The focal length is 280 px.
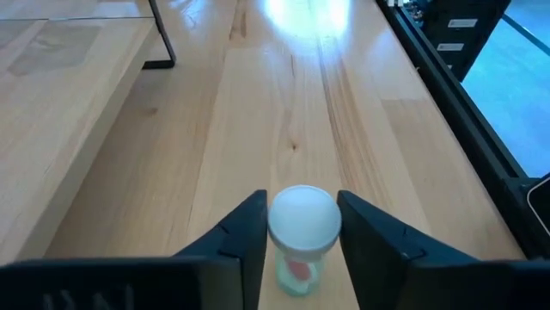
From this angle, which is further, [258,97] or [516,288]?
[258,97]

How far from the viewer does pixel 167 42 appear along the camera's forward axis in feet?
0.860

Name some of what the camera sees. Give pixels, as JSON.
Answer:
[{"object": "bottle", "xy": [296, 267]}]

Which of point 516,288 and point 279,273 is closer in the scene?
point 516,288

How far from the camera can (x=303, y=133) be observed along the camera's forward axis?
0.214 m

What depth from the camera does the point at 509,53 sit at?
6.065 feet

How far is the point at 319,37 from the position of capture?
1.031 ft

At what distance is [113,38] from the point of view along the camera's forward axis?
21.6 cm

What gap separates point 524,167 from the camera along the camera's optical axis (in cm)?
120.3

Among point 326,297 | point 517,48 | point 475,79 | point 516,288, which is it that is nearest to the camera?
point 516,288

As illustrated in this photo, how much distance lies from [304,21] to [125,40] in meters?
0.212

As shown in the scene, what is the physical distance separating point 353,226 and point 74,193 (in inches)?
5.27

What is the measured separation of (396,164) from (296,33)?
0.204 metres

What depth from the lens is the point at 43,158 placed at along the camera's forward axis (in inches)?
5.43

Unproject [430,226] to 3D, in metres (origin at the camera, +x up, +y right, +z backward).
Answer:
(-0.041, 0.091, -0.164)

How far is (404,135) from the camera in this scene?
213 millimetres

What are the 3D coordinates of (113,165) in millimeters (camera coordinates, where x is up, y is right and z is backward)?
(-6, -115, -193)

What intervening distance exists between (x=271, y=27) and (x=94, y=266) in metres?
0.338
